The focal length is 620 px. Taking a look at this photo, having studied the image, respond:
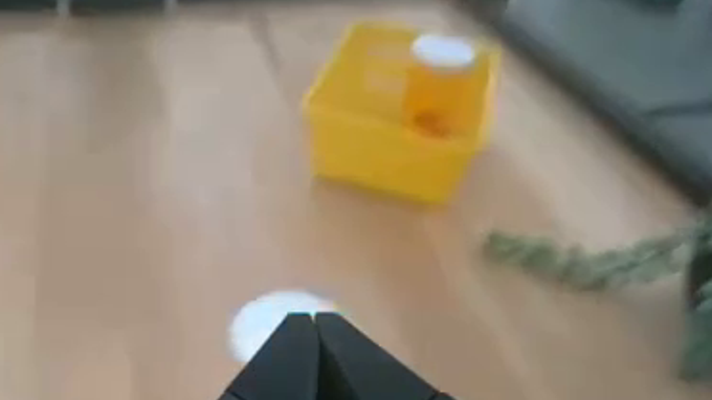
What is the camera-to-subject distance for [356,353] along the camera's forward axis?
85 mm

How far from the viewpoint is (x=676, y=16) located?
346.1 centimetres

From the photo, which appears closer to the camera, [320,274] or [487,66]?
[320,274]

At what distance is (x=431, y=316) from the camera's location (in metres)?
0.344

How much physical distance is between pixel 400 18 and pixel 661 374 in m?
0.451

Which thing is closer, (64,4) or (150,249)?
(150,249)

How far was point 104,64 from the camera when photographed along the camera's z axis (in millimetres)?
517

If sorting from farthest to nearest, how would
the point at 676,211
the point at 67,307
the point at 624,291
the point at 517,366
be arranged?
the point at 676,211
the point at 624,291
the point at 517,366
the point at 67,307

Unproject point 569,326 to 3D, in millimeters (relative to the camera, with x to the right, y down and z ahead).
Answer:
(115, 70, 355)

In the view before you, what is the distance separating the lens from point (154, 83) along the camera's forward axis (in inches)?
19.74

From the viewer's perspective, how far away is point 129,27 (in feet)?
1.904

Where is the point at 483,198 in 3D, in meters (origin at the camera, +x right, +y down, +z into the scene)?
(0.084, 0.000, 0.437)

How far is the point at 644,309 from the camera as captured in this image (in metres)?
0.375

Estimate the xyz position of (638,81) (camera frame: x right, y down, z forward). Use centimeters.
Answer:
(115.5, -48.7, 281.0)

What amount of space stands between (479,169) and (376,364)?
0.396 meters

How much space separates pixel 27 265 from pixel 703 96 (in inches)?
115.61

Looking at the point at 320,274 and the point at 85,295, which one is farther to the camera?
the point at 320,274

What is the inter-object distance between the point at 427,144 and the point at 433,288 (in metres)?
0.085

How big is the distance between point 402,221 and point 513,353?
0.367 feet

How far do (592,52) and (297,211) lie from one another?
2.882 metres

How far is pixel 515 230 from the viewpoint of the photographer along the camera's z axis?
414 millimetres

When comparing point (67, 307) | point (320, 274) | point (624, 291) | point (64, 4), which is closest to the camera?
point (67, 307)

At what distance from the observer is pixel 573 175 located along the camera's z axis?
47.7 cm
